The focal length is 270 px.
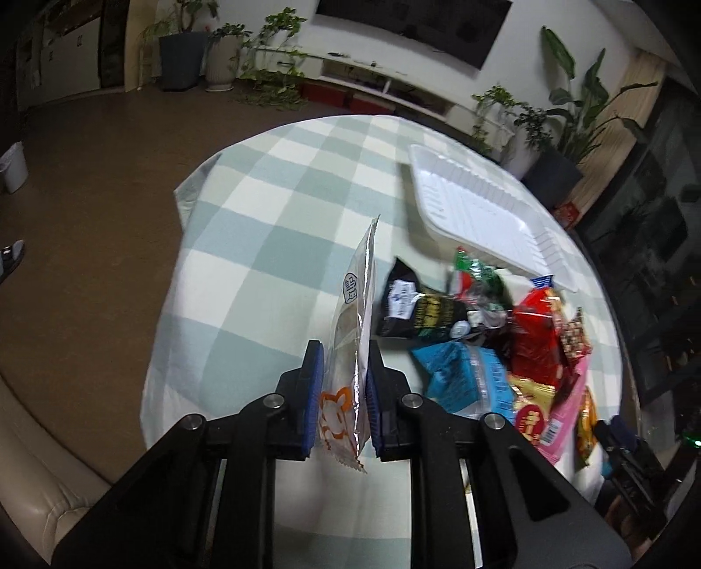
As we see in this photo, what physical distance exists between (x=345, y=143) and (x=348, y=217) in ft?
0.539

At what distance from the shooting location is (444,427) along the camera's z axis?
0.200 ft

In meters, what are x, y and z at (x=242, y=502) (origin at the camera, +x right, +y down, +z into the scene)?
(-0.020, 0.045, 0.038)

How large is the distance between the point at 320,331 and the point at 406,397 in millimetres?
104

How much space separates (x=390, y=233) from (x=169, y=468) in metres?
0.244

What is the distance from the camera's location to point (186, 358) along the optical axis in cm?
13.8

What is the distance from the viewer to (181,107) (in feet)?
4.389

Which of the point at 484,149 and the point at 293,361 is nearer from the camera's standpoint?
the point at 293,361

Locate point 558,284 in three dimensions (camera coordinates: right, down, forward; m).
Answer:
(0.265, 0.005, 0.253)

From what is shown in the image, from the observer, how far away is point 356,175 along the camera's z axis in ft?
0.980

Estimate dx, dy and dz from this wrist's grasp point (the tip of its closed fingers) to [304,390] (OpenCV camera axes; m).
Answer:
(-0.012, 0.000, -0.050)

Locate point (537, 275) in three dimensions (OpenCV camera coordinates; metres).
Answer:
(0.218, -0.005, 0.244)

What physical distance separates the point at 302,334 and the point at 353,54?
2240 millimetres

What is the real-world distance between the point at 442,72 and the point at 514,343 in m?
2.242

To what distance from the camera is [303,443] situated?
6.1 centimetres

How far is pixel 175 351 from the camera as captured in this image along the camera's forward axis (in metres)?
0.140

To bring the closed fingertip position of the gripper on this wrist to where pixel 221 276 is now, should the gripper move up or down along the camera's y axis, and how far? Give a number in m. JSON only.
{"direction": "up", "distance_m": 0.038}

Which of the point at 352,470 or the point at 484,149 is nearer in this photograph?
the point at 352,470

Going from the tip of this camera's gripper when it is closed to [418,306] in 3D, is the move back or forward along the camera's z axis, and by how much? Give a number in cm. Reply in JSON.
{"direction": "forward", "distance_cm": 3.3}

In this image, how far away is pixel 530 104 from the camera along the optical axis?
1.454 metres

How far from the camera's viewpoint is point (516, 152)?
1.634 meters

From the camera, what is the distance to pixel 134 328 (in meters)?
0.597

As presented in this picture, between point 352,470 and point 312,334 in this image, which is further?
point 312,334

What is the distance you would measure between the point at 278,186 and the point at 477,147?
199.9 cm

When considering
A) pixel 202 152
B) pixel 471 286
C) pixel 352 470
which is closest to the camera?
pixel 352 470

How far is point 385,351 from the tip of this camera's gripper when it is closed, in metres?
0.057

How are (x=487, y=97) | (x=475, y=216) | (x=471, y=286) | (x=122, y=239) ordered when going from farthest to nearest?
1. (x=487, y=97)
2. (x=122, y=239)
3. (x=475, y=216)
4. (x=471, y=286)
